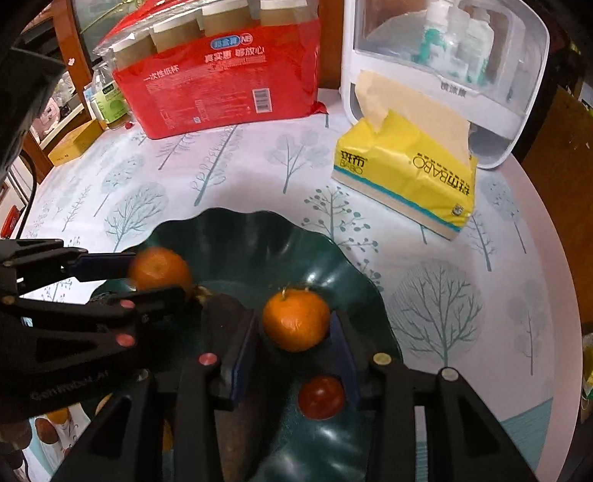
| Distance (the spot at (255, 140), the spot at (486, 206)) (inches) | 11.8 |
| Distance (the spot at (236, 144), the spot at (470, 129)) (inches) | 11.8 |
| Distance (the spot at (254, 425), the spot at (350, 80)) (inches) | 12.7 |
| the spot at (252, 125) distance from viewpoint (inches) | 11.8 |
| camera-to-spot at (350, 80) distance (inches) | 8.6 |
